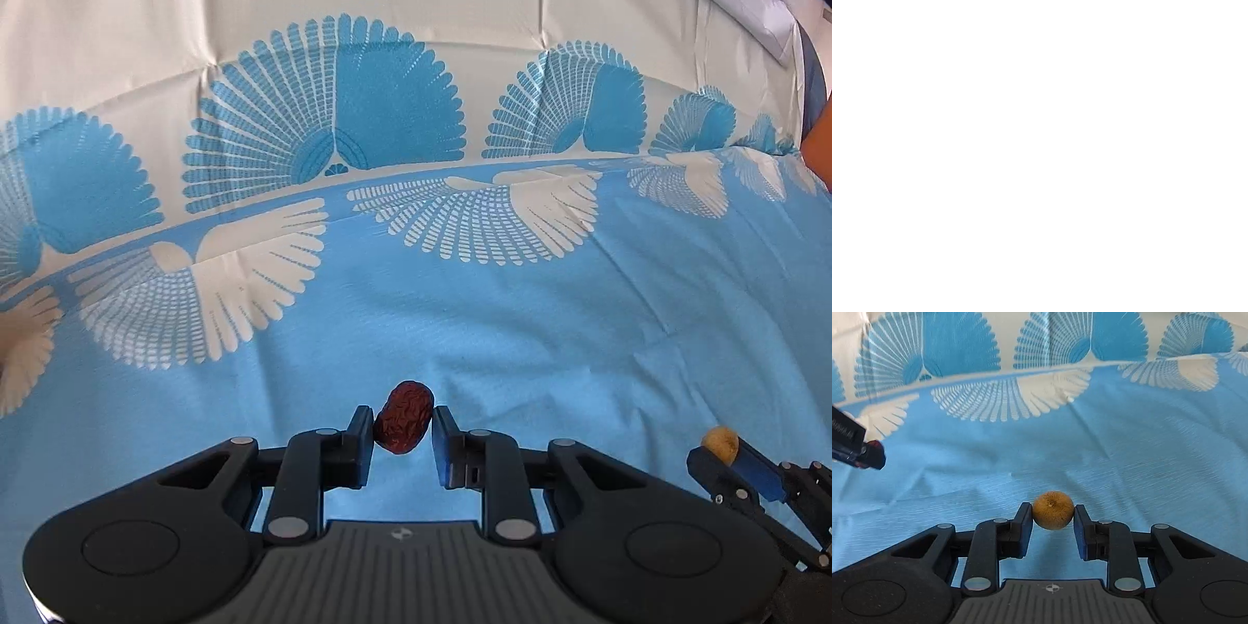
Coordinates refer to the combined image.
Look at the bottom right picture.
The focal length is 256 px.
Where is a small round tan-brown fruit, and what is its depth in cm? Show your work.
Position in the image: (1053, 510)
Endpoints: (1031, 510), (1073, 510)
Span in pixels = 1073 - 1031 = 42 px
Physical span ≈ 2.1 cm
Distance = focal length · physical span / span in pixels = 256 · 2.1 / 42 = 12.8 cm
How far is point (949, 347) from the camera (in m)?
0.376
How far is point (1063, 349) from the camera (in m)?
0.433
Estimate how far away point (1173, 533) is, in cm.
8.4
